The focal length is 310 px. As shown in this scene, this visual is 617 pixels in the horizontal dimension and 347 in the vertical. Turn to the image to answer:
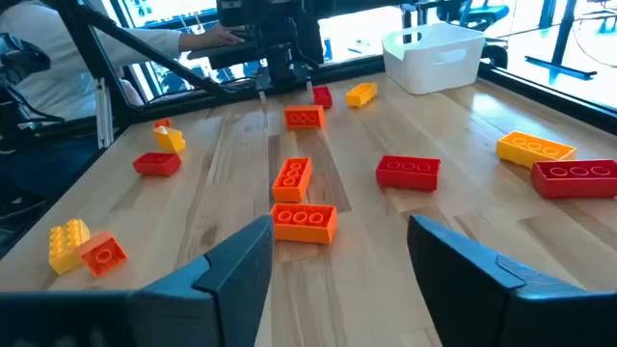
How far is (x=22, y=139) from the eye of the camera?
0.70 meters

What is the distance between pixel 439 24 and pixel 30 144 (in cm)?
95.5

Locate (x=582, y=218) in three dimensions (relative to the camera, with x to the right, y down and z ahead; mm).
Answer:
(236, 38, 272)

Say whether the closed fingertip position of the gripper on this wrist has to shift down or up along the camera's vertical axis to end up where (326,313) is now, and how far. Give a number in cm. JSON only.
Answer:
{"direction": "down", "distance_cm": 8.7}

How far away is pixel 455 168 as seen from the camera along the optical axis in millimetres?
365

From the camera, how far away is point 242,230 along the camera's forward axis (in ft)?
0.30

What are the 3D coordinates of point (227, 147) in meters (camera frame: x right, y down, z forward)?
(-0.144, -0.044, 0.515)

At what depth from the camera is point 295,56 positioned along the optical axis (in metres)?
0.69

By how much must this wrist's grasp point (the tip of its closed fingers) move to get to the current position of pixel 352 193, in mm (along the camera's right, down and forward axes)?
(32, 2, 247)

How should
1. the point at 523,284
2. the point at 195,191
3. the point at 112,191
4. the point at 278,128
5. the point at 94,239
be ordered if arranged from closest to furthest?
1. the point at 523,284
2. the point at 94,239
3. the point at 195,191
4. the point at 112,191
5. the point at 278,128

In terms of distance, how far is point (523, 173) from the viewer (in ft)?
1.09

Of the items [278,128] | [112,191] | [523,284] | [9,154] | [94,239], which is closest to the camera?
[523,284]

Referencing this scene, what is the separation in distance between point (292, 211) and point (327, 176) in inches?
3.72

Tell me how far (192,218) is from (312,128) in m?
0.25

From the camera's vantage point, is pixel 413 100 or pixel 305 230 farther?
pixel 413 100

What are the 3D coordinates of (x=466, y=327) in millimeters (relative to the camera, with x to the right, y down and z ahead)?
(35, 36, 72)

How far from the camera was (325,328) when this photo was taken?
226mm

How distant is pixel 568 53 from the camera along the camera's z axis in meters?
3.09

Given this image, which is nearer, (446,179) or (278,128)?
(446,179)

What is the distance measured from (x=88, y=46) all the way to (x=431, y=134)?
660 millimetres

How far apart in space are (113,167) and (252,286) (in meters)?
0.56

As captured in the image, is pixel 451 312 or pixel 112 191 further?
pixel 112 191

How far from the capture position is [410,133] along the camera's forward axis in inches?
17.82

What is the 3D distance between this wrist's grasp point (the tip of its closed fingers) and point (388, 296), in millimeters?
158

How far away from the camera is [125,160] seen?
542mm

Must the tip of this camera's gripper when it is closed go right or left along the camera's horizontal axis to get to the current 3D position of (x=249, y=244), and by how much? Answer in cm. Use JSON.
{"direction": "left", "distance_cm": 2.7}

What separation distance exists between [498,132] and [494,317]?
41.9cm
